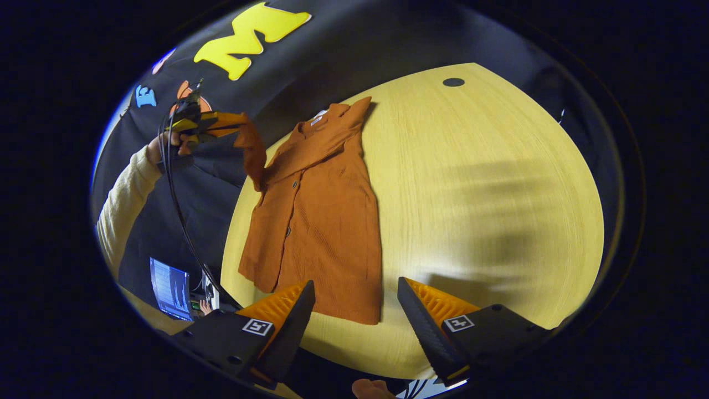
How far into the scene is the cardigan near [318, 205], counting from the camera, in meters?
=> Roughly 0.331 meters
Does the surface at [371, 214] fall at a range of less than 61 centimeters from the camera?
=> Yes
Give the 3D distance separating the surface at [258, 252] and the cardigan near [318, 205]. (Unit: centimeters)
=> Roughly 25.0 centimeters
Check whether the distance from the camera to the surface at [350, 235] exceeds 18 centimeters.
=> Yes
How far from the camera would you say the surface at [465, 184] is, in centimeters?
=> Roughly 19.2 centimeters
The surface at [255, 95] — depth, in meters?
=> Roughly 0.405 meters
